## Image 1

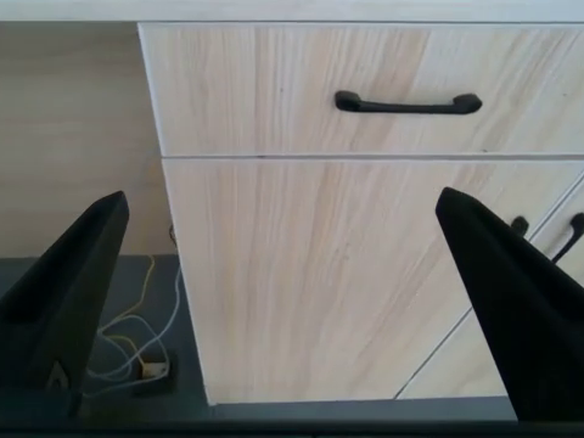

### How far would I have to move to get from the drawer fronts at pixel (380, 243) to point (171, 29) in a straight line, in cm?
40.9 centimetres.

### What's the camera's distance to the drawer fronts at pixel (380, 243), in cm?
59.2 centimetres.

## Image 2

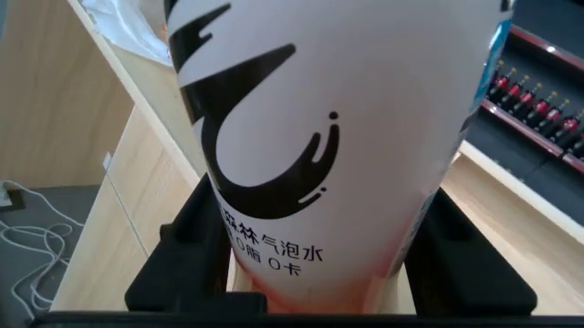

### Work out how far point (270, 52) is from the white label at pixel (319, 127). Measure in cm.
1.5 centimetres.

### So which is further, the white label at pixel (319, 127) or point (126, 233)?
Point (126, 233).

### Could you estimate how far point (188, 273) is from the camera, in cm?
7.1 centimetres.

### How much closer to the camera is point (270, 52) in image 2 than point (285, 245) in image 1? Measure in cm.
51.3 centimetres.

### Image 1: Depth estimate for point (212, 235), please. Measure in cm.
52.3 centimetres.

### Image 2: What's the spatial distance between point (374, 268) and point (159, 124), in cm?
35.6 centimetres.

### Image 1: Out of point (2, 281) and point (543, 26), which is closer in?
Point (543, 26).

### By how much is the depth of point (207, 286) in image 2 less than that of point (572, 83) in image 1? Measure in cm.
35.5 centimetres.

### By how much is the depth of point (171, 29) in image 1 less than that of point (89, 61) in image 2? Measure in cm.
73.3 centimetres.

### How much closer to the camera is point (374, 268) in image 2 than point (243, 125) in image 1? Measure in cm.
31.3 centimetres.

